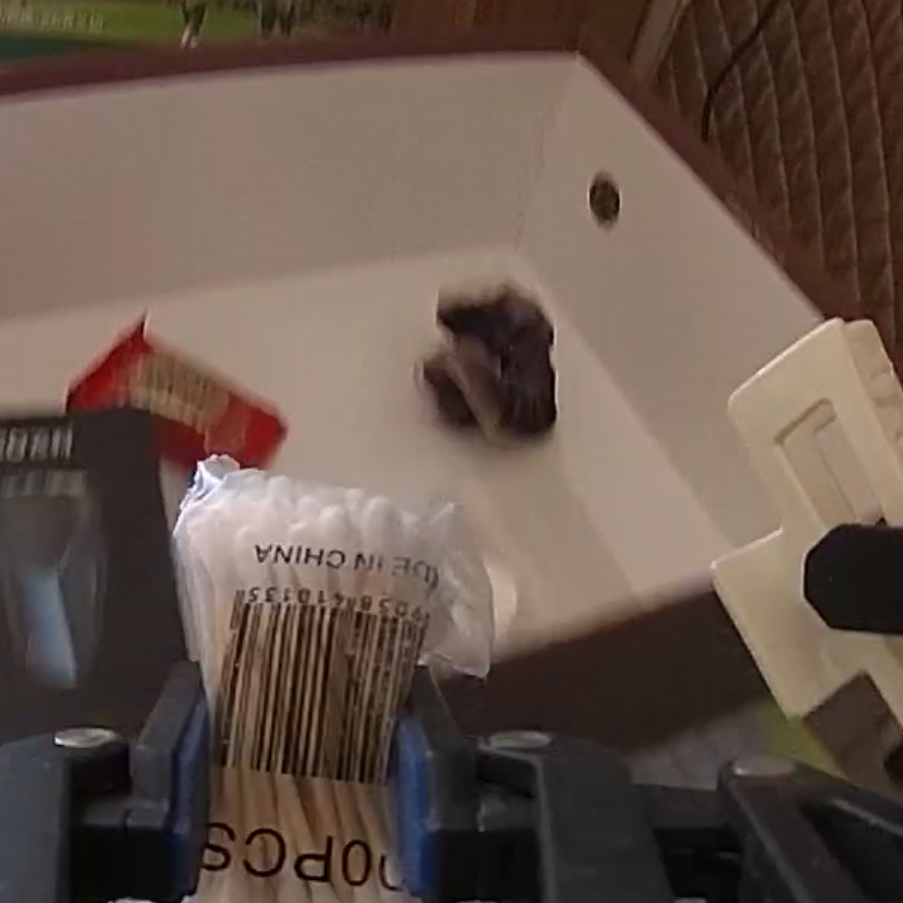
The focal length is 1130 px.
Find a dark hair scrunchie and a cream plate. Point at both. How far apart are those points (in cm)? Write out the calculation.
Dark hair scrunchie: pixel (490, 364), depth ≈ 41.5 cm
Cream plate: pixel (778, 624), depth ≈ 19.9 cm
Offset in the image plane ≈ 6.3 cm
Depth offset = 41.5 − 19.9 = 21.6 cm
Total distance = √(offset in the image plane² + depth offset²) = √(6.3² + 21.6²) = 22.5 cm
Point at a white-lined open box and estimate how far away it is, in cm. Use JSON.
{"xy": [91, 183], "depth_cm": 40.3}
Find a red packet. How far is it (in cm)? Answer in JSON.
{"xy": [181, 394], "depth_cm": 39.1}
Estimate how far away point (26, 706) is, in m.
0.281
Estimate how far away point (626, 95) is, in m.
0.424
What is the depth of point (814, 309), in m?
0.351
